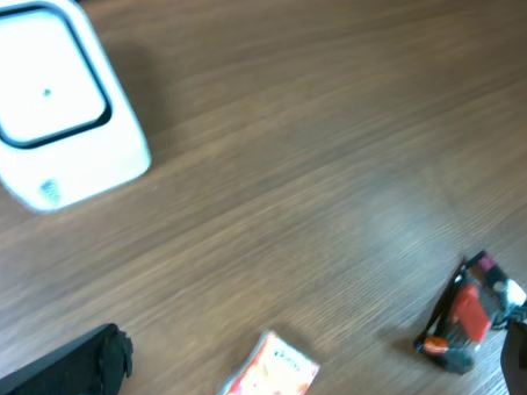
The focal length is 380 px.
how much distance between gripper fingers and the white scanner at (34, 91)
approx. 258 mm

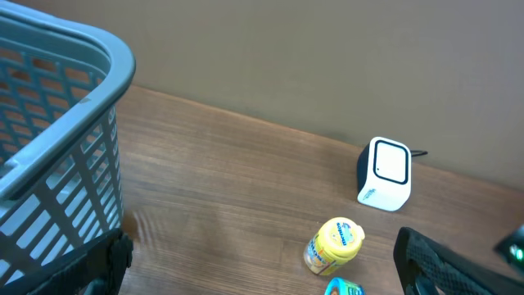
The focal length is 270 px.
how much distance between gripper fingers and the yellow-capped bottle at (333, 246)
approx. 298 mm

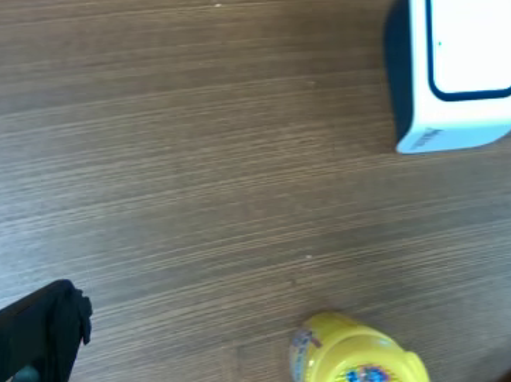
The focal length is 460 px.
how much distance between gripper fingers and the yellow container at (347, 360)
approx. 150 mm

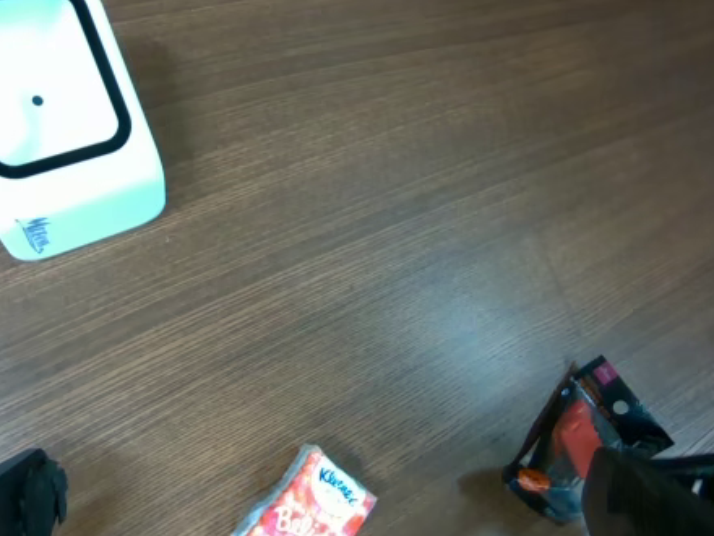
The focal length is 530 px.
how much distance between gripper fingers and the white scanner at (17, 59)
approx. 253 mm

